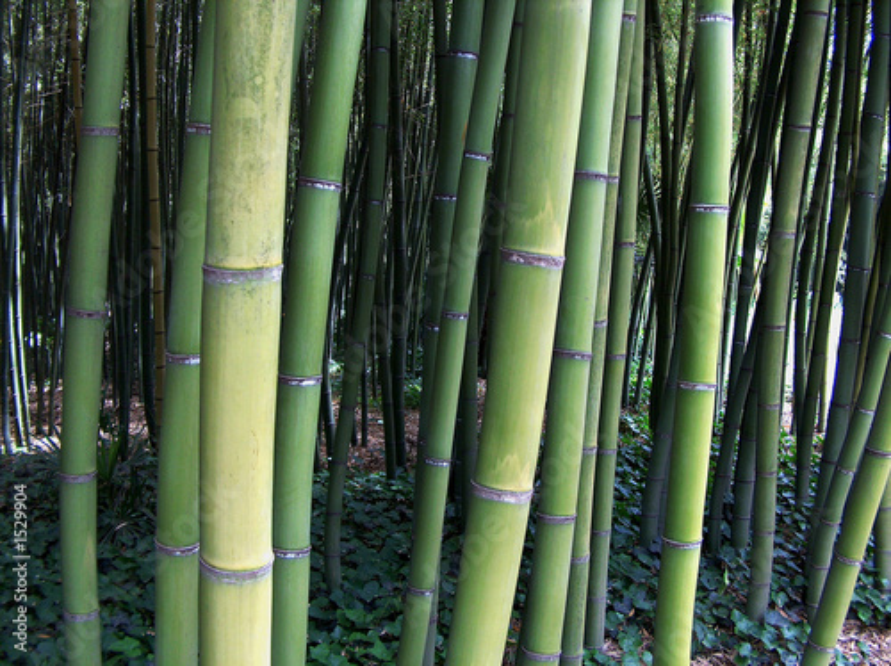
[request] How far into the scene is the bamboo node ring located at (241, 275), counting from the camera?
[reply] 4.8 feet
[request] How far does the camera sit from point (496, 34)?
[reply] 6.2 feet
[request] From this vantage point, how far off is point (526, 449)?
[reply] 5.4 feet
[request] Which is at a greater distance from the camera, point (89, 332) or point (355, 8)?
[reply] point (89, 332)
[request] Q: distance between point (355, 8) and the bamboo node ring located at (241, 275)?
[reply] 1.5 feet
[request] distance from point (89, 332) to point (496, 34)?
[reply] 2.9 feet
